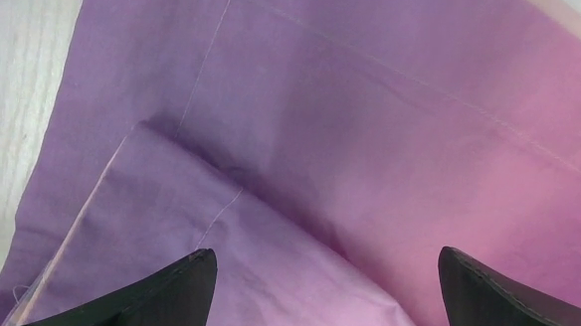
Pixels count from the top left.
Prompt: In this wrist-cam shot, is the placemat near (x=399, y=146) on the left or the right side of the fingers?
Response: right

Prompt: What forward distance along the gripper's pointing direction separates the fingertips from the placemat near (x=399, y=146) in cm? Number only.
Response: 5.3

